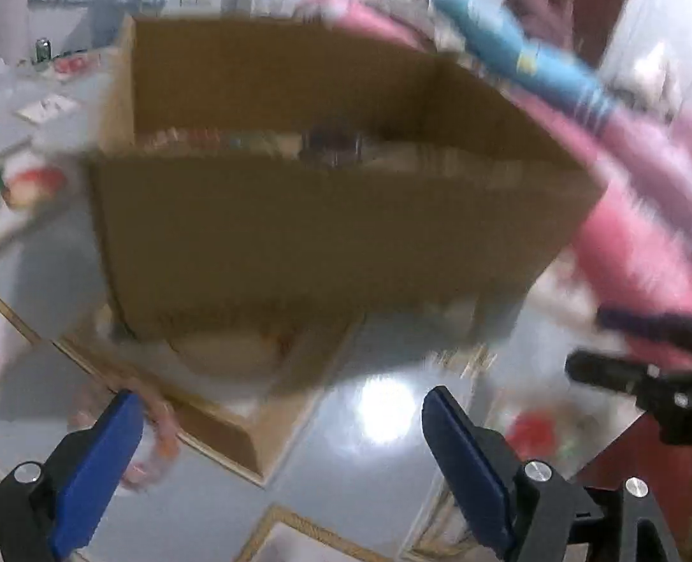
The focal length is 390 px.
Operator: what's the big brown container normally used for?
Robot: It's normally used for storing or shipping things.
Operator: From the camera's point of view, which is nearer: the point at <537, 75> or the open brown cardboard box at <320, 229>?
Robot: the open brown cardboard box at <320, 229>
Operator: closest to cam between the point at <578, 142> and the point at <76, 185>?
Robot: the point at <76, 185>
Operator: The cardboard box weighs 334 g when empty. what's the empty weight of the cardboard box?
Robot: 334 g
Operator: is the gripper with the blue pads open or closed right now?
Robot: It's open, with a wide gap between the fingers.
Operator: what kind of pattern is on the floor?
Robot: grey tiles with tan and brown geometric shapes
